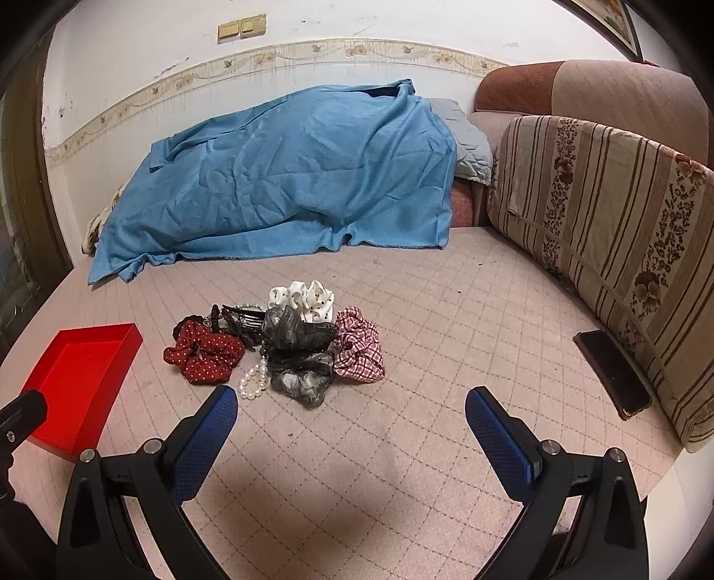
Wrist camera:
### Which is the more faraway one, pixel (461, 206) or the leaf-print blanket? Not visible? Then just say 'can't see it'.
can't see it

### Where in the image can you see a grey sheer organza scrunchie? Not visible? Then just say 'can't see it'.
(299, 379)

